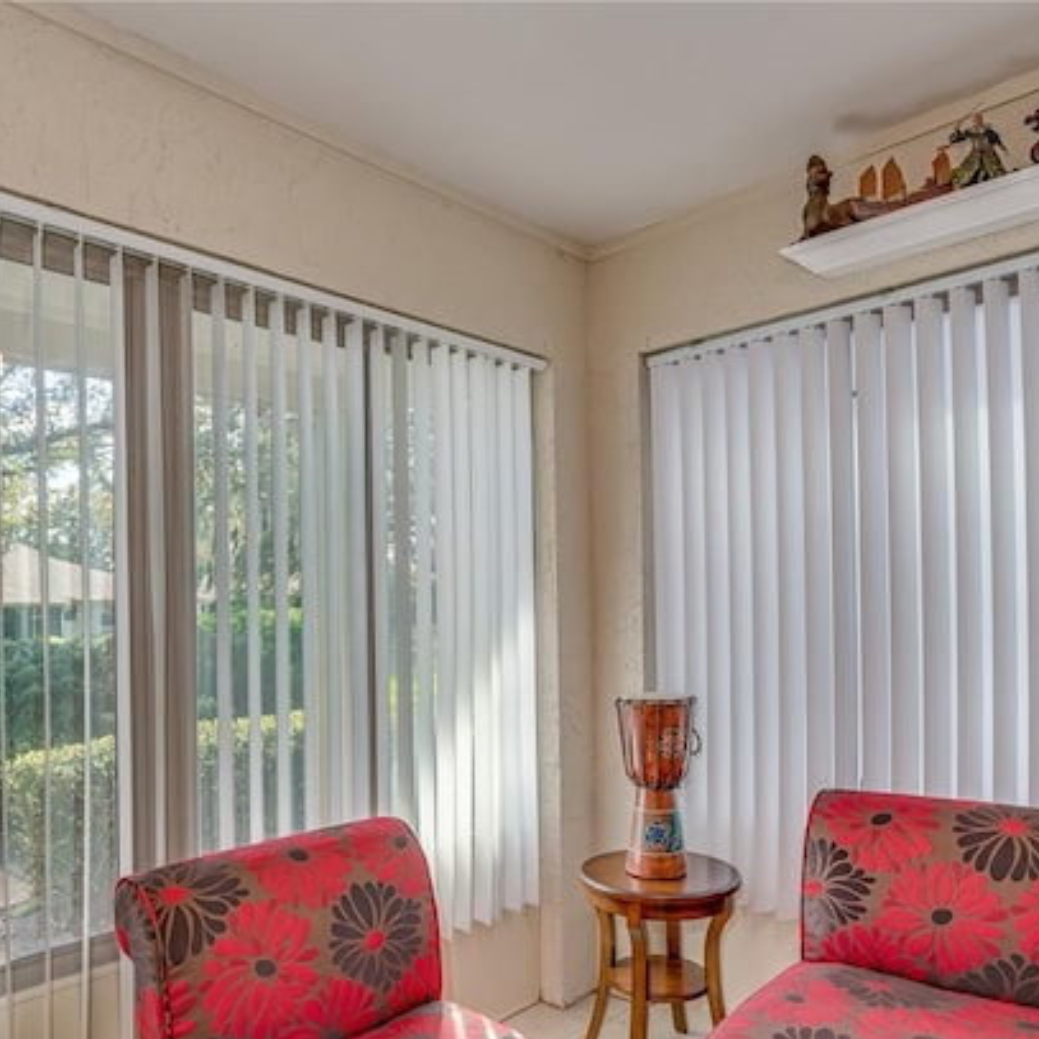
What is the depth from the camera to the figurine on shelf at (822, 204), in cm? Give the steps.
Edge pixels: (815, 153), (813, 237)
Actual size across the line of sight ≈ 23.2 cm
Size in the image = sqrt((815 - 813)^2 + (237 - 153)^2) = 84 px
Focal length ≈ 890 px
Distance = focal length * actual size / size in the image = 890 * 23.2 / 84 = 245.8 cm
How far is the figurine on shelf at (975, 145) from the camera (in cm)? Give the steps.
Edge pixels: (975, 113), (975, 185)
Actual size across the line of sight ≈ 17.8 cm
Size in the image = 185 - 113 = 72 px
Distance = focal length * actual size / size in the image = 890 * 17.8 / 72 = 220.0 cm
